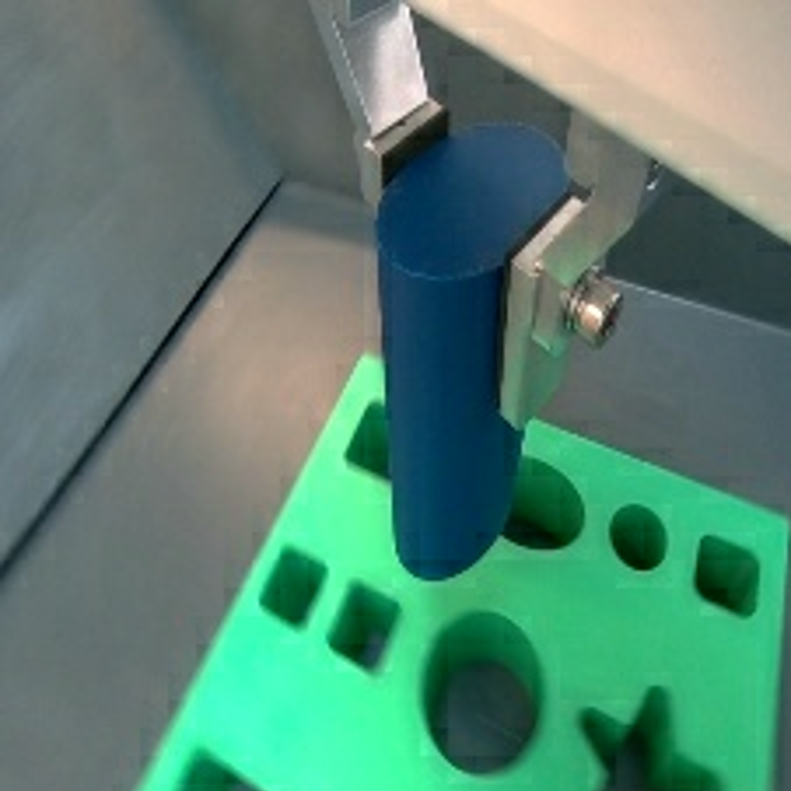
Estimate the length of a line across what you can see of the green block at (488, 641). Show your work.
Physical span ≈ 24.4 cm
Edge pixels: (224, 625), (779, 659)
Apparent span = sqrt((779 - 224)^2 + (659 - 625)^2) = 556 px
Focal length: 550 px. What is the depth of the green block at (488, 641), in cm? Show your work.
Distance = focal length * physical span / apparent span = 550 * 24.4 / 556 = 24.1 cm
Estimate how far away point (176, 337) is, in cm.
41.1
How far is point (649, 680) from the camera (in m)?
0.228
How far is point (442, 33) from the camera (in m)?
0.363
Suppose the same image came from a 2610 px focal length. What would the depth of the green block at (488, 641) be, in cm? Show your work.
Distance = focal length * physical span / apparent span = 2610 * 24.4 / 556 = 114.5 cm
